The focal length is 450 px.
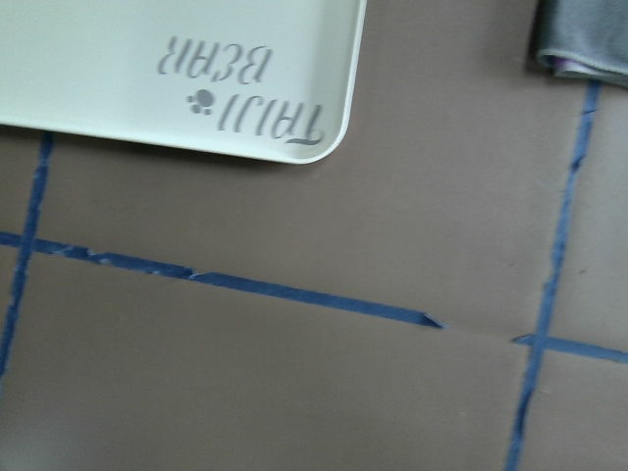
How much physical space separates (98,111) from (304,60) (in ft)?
0.537

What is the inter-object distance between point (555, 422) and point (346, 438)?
163 mm

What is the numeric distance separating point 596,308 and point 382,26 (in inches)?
10.85

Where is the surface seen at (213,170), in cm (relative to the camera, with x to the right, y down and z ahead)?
(-7.9, -4.9, 35.1)

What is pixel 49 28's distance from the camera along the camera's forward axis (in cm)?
35.3

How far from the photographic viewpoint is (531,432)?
35.3cm

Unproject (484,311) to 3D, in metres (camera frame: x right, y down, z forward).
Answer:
(0.131, 0.060, 0.352)

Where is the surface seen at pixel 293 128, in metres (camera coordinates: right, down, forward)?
(-0.016, -0.082, 0.350)

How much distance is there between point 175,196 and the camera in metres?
0.351

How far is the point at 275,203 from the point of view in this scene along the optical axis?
1.153 feet

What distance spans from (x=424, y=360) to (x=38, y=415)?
303 millimetres

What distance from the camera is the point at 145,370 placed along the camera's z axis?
35.1 centimetres

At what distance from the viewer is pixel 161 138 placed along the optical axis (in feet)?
1.139

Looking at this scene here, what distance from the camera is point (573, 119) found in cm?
35.1

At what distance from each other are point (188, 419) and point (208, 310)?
0.086 m

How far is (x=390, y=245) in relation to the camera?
352 mm

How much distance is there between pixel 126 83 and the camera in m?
0.350

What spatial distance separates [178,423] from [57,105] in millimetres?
263
